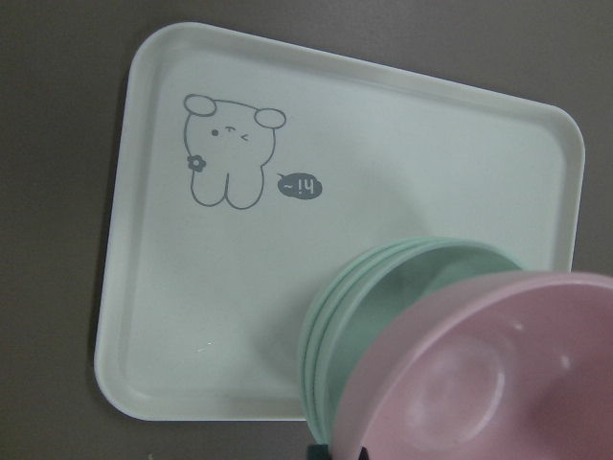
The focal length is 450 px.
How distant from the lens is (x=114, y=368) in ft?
0.823

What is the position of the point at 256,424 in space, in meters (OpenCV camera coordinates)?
(-0.032, 0.120, 0.279)

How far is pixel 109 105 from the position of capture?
0.248m

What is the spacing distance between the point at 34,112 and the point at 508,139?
0.983 feet

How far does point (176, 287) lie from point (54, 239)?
0.071 metres

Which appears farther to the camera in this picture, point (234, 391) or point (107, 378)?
point (234, 391)

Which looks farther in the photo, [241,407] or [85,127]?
[241,407]

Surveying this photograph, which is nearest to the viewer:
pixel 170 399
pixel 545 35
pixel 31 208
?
pixel 31 208

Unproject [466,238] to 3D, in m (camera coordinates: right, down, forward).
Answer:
(0.112, 0.004, 0.312)

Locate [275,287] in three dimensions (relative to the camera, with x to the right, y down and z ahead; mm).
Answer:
(-20, 34, 277)

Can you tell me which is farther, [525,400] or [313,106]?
[313,106]

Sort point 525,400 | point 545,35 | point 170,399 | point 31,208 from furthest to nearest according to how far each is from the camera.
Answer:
point 545,35 > point 170,399 > point 31,208 > point 525,400

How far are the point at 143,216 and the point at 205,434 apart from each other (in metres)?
0.137

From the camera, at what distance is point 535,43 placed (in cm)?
32.1

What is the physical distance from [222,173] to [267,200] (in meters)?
0.031

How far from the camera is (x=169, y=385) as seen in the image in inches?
10.35

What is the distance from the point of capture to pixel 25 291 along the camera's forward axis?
24.1cm

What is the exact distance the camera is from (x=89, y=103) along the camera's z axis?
0.245 meters

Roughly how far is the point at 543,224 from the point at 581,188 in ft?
0.148

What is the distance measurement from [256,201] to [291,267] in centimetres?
4.7

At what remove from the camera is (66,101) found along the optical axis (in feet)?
0.793

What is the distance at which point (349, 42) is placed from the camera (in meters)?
0.283

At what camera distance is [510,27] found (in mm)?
314
